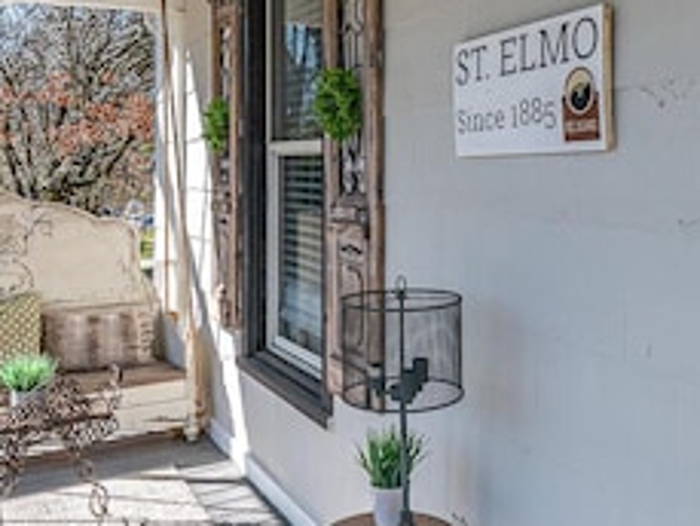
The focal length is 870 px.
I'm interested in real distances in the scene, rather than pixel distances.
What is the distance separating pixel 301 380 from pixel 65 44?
5.92m

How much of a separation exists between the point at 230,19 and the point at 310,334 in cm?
154

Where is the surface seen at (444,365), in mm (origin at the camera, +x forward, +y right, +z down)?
(2120, 239, 240)

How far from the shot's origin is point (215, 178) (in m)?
4.45

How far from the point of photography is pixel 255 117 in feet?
13.1

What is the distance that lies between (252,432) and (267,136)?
4.44ft

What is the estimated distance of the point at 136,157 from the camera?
847 centimetres

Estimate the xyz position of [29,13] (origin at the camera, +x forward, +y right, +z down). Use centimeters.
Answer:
(846, -298, -239)

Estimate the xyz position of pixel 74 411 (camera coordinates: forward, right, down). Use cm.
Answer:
(407, -117, 62)

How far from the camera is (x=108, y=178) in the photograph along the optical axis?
8.43 meters

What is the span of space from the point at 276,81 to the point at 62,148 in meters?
4.83

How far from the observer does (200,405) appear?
4.81 m

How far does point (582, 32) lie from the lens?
1678mm

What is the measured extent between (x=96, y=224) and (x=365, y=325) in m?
3.45

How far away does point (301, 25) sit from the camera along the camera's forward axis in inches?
143

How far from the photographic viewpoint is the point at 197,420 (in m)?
4.79

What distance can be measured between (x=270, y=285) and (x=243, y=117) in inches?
30.8

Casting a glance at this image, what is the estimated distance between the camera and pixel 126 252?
530cm
